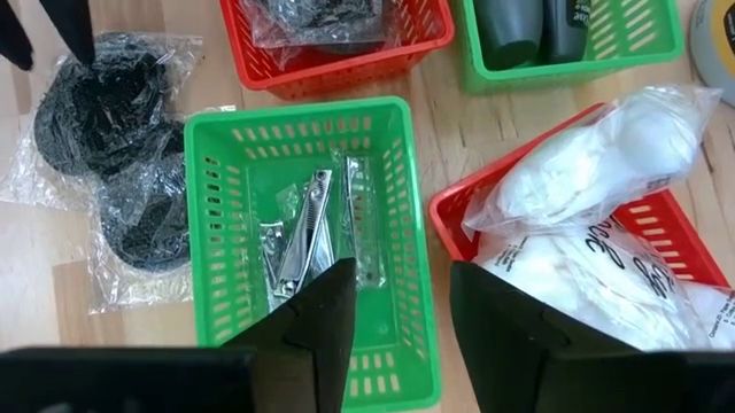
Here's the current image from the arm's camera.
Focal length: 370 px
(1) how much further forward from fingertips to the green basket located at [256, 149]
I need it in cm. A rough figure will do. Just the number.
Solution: 12
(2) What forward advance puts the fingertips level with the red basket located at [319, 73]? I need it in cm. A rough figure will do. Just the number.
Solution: 11
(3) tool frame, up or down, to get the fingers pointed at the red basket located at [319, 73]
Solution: up
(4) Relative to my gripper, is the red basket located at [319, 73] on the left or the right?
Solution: left
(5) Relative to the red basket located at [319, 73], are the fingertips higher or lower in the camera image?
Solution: lower
